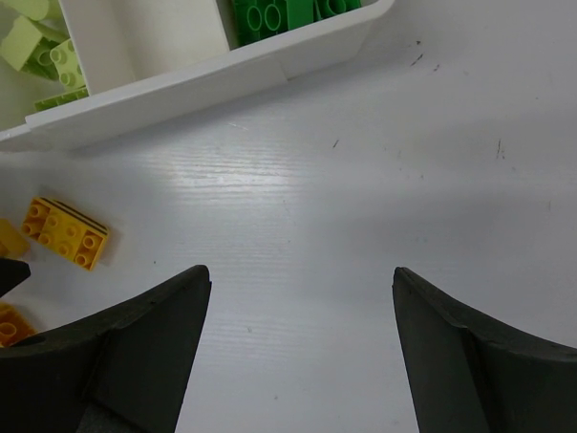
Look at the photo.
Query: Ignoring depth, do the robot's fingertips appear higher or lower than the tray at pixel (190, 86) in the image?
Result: lower
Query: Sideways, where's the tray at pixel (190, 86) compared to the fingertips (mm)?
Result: left 61
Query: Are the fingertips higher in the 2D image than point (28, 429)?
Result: yes
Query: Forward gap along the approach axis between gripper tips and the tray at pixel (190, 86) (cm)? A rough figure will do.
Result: 10
